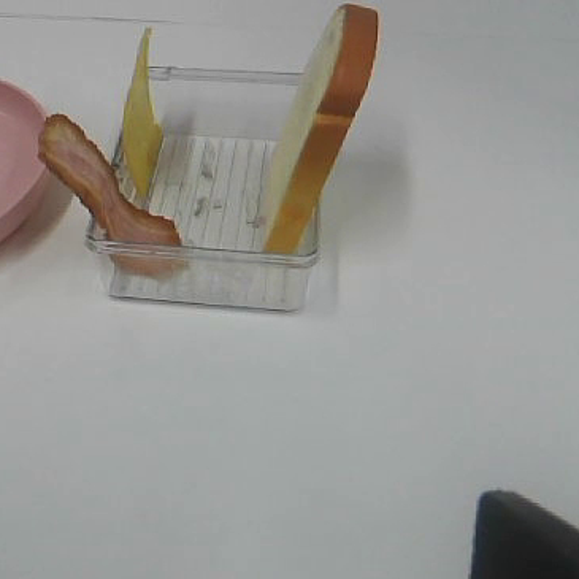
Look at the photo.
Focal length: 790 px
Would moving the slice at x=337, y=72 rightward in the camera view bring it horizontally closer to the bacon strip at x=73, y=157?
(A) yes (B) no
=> (B)
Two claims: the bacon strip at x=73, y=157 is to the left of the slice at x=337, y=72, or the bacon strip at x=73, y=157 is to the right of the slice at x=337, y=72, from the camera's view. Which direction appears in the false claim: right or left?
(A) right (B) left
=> (A)
